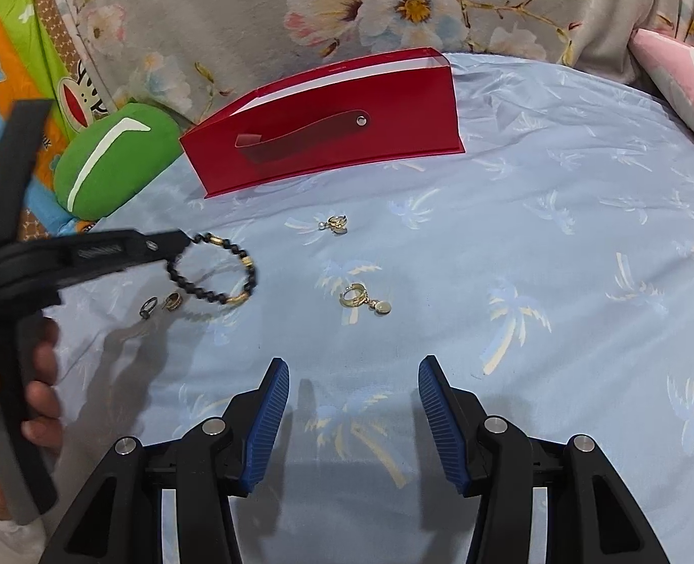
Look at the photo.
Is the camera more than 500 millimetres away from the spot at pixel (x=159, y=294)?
no

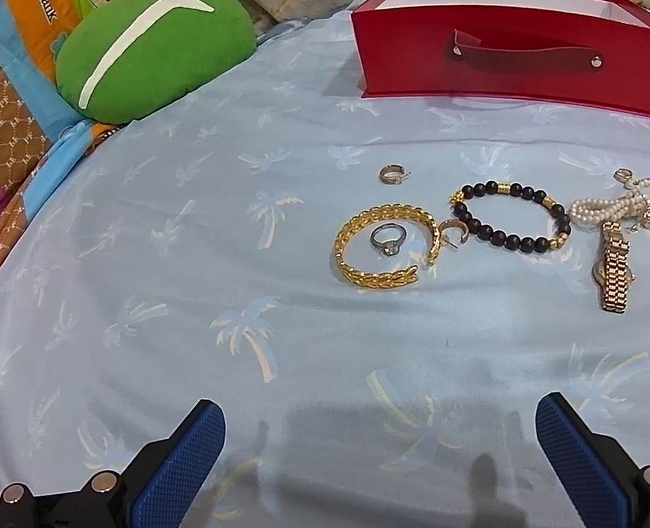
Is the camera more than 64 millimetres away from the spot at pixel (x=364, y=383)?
yes

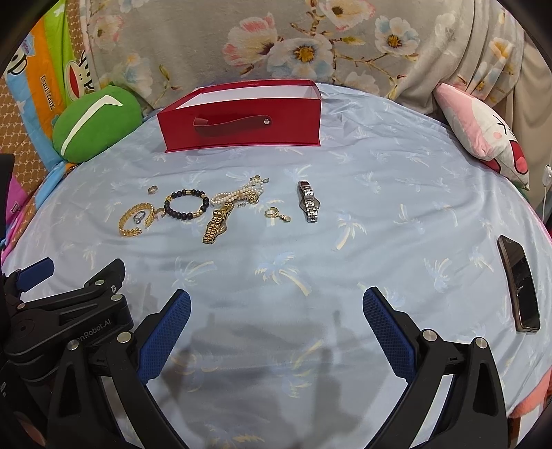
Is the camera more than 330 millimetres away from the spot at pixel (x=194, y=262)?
no

